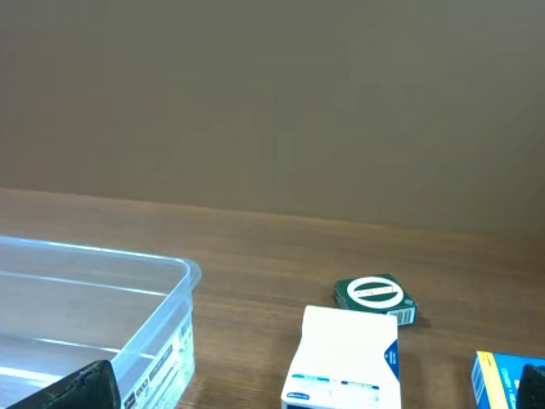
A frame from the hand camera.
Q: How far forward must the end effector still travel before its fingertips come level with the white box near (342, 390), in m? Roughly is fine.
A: Approximately 0.15 metres.
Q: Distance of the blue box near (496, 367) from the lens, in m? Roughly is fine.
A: Around 0.33 metres.
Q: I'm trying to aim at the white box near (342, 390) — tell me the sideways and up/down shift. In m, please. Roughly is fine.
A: Approximately 0.01 metres to the right and 0.15 metres down.
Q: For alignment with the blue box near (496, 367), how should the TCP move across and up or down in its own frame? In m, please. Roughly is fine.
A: The alignment correction needed for the blue box near (496, 367) in the gripper's own frame is 0.13 metres to the right and 0.16 metres down.
